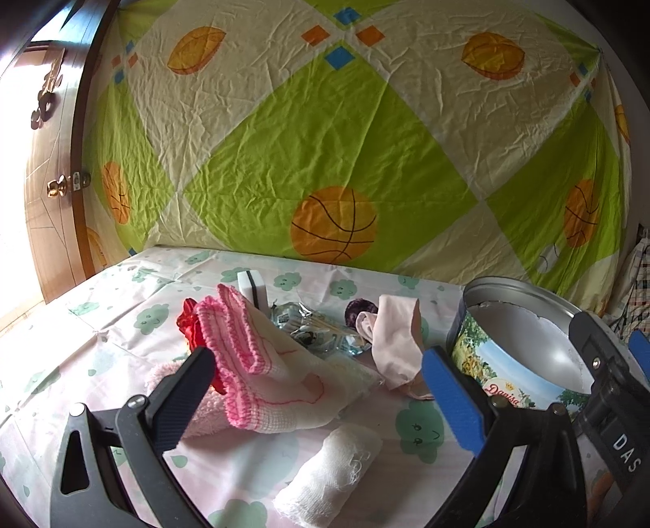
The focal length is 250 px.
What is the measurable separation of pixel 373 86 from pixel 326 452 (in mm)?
443

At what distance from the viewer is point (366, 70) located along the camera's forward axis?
281 millimetres

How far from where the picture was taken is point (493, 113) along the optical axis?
10.41 inches

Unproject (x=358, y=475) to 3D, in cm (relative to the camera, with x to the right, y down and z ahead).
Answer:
(2.5, 11.9, 11.3)

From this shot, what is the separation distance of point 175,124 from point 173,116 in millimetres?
19

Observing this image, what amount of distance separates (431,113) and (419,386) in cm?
37.8

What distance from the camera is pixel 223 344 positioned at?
0.139m

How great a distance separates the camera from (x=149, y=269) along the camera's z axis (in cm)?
40.4

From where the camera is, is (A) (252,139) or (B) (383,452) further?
(A) (252,139)

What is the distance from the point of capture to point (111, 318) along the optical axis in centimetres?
25.4

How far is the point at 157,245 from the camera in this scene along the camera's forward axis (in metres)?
0.523

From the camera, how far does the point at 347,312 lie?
290 millimetres

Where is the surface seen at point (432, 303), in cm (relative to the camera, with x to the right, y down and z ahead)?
(18.4, 4.1, 36.5)

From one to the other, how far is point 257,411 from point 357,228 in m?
0.344

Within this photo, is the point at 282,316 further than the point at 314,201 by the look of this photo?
No

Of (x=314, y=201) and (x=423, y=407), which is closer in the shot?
(x=423, y=407)

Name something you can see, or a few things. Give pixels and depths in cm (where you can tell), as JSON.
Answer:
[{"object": "wooden door", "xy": [53, 183]}, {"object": "white gauze roll", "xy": [329, 475], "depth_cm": 11.0}, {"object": "fluffy pink cloth", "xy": [203, 410]}, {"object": "sports-print sheet", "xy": [345, 142], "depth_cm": 34.1}, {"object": "pale pink sock", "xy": [394, 345], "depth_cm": 21.6}]

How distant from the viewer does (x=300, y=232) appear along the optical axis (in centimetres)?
42.5
